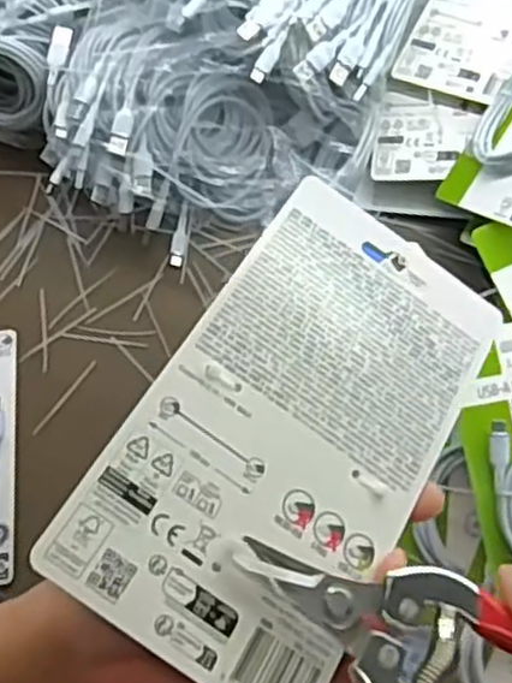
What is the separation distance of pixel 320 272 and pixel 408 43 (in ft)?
1.223

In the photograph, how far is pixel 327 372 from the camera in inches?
11.84

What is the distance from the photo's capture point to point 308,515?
280 millimetres

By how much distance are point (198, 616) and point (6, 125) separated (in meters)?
0.486

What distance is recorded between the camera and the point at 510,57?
0.591m

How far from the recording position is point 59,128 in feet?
1.907

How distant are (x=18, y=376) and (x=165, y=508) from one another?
379mm

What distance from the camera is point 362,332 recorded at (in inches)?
12.24

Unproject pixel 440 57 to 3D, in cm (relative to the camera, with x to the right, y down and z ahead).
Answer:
(13.9, -21.3, 60.6)

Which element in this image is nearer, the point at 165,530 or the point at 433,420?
the point at 165,530

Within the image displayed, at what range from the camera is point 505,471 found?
47.7 cm

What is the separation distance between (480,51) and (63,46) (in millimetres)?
312

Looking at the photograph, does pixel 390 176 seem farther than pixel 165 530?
Yes

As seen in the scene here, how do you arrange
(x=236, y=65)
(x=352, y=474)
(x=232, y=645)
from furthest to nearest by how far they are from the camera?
(x=236, y=65)
(x=352, y=474)
(x=232, y=645)

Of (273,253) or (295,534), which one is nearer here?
(295,534)

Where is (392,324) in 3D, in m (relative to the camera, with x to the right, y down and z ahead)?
(0.053, -0.007, 0.317)

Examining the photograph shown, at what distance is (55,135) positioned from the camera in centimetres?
58.2

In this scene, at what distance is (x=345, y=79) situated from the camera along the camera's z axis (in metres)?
0.557

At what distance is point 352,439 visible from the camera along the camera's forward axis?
29.4 cm

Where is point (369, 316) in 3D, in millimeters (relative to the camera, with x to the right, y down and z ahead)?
(44, -10, 314)

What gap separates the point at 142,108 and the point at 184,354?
35.5cm

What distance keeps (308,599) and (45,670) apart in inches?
3.67

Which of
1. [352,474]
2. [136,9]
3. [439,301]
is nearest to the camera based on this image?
[352,474]
